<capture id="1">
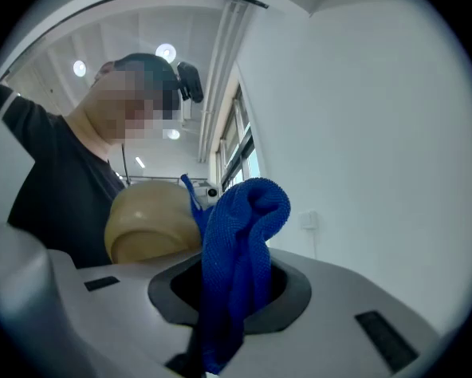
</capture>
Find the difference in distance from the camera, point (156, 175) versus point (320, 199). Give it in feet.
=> Roughly 13.5 feet.
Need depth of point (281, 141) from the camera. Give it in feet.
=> It's about 2.6 feet away.
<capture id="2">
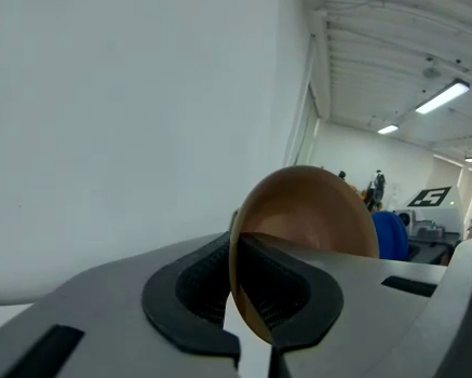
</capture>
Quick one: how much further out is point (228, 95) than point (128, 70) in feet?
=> Something like 1.0 feet.
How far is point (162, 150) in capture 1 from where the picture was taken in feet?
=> About 15.9 feet from the camera.
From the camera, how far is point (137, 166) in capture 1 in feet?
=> 14.3 feet.
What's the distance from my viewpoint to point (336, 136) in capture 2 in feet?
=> Close to 15.8 feet.
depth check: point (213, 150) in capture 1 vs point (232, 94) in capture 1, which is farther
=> Point (213, 150) in capture 1, I'd say.
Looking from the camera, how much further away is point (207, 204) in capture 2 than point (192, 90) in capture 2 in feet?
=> By about 1.1 feet.
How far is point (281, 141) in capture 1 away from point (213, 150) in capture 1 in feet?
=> I'd say 15.0 feet.
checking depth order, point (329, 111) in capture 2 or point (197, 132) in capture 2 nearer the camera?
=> Should be point (197, 132) in capture 2.
